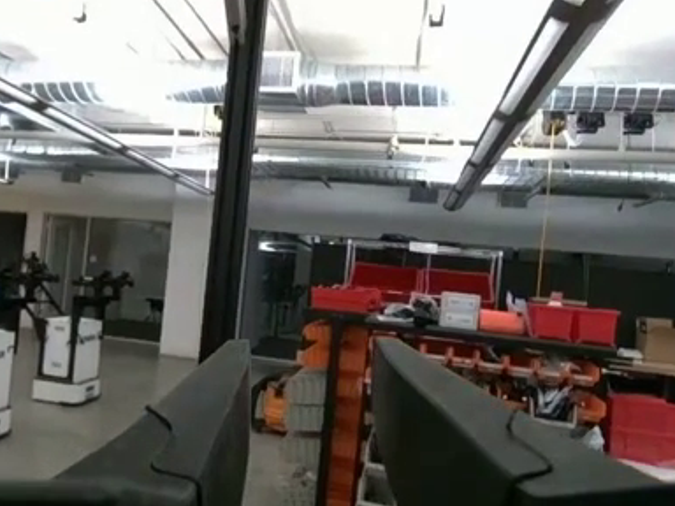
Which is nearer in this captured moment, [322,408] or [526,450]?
[526,450]

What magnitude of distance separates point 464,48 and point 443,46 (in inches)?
5.27

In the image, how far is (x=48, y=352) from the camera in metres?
4.308

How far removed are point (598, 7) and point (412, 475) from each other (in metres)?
2.212

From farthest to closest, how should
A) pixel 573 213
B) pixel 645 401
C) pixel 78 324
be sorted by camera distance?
pixel 573 213
pixel 78 324
pixel 645 401

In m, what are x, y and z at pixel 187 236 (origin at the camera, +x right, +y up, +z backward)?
(-1.435, 0.159, -5.259)

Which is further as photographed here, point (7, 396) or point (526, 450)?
point (7, 396)

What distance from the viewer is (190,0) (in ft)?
10.785

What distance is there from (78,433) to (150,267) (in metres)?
1.790

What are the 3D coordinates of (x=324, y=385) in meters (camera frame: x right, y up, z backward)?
(-0.071, -0.623, -2.673)

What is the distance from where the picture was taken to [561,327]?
7.223 ft

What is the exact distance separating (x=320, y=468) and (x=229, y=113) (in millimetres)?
2251

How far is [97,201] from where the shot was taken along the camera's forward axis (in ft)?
16.506

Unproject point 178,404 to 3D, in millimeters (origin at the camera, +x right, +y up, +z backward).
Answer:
(-21, -20, -72)

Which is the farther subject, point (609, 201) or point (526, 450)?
point (609, 201)

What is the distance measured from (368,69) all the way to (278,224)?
1773 mm

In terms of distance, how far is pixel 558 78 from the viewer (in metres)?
2.595

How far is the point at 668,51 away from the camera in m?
3.851

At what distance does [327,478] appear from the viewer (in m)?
2.624

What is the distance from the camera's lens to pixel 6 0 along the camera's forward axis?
3.237m

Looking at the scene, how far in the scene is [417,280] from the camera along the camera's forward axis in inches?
141.72

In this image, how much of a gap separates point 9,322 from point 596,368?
3.323 meters

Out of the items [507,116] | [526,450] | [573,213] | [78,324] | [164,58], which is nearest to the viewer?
[526,450]
